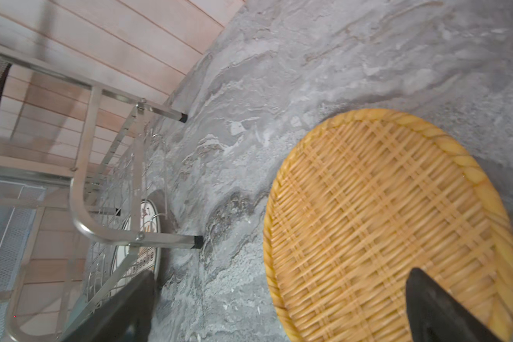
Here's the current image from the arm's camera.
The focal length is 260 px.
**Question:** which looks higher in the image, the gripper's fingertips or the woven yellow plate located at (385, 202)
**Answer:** The woven yellow plate located at (385, 202) is higher in the image.

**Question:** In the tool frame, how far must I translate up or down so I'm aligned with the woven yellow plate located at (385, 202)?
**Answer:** The gripper should go 0.038 metres down.

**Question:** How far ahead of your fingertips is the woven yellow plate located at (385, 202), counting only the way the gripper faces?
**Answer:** Roughly 0.090 metres ahead of the tips.

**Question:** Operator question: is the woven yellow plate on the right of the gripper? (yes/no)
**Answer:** yes

